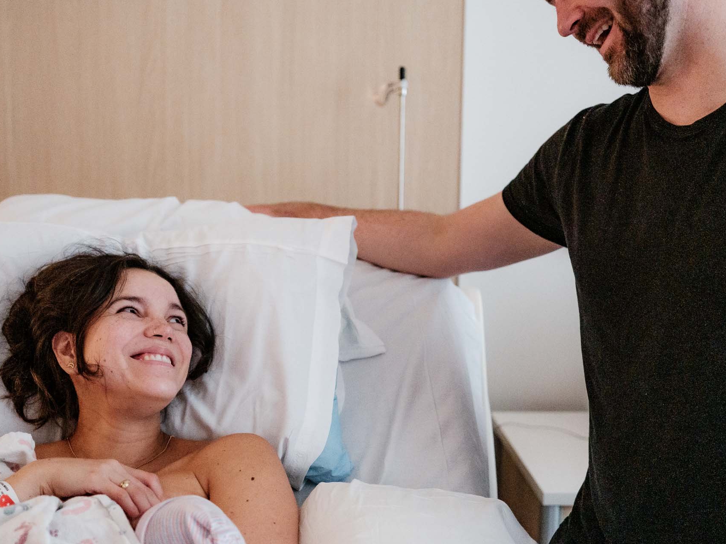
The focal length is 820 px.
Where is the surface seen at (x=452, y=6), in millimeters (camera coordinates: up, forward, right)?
(756, 2346, 252)

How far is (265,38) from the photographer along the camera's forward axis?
234 centimetres

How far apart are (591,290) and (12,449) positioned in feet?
2.99

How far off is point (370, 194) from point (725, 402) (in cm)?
146

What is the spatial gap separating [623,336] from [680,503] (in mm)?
230

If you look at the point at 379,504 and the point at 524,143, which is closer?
the point at 379,504

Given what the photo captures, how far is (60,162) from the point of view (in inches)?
94.2

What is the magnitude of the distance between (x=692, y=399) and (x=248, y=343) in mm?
728

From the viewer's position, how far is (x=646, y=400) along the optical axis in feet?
3.77

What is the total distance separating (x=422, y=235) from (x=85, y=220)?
69cm

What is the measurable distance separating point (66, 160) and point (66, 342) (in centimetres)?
117

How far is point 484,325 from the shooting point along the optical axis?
8.09 feet

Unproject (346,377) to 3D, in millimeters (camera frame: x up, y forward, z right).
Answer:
(-208, 1624, -34)

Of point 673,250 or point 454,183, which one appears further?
point 454,183

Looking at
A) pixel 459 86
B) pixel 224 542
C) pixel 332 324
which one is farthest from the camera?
pixel 459 86

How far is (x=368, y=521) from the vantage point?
3.94 feet

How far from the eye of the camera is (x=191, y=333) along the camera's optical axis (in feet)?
4.74

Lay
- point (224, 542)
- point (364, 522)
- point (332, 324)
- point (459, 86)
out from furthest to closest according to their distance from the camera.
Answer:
point (459, 86), point (332, 324), point (364, 522), point (224, 542)

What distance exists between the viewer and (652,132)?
1193 mm

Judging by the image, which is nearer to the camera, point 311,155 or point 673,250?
point 673,250

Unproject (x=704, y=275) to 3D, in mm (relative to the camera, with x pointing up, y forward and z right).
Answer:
(-4, 1078, 431)

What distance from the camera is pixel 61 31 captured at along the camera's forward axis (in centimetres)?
232

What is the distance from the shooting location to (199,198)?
2438 millimetres
